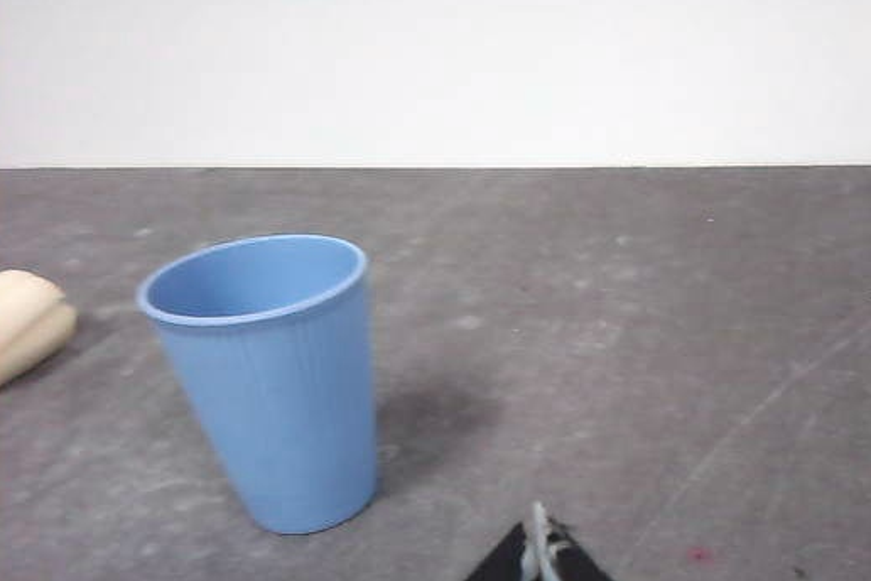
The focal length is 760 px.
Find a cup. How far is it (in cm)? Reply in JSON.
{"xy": [275, 377], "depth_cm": 26.0}
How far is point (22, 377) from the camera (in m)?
0.454
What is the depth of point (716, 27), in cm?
65.2
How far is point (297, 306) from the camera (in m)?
0.256
